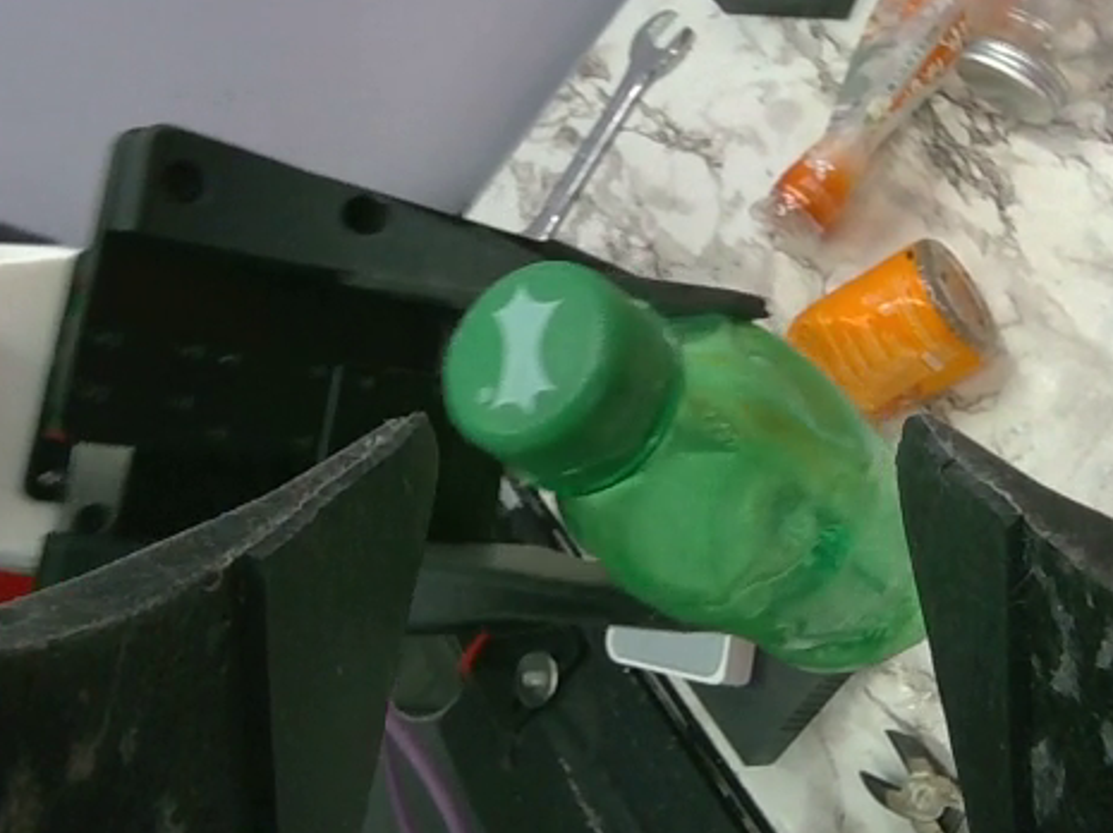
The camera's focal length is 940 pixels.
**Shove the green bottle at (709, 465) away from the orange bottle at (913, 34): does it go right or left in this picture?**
Left.

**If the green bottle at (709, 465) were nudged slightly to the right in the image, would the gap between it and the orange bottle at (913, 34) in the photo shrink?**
Yes.

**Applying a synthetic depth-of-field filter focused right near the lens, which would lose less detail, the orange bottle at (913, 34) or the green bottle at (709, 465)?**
The green bottle.

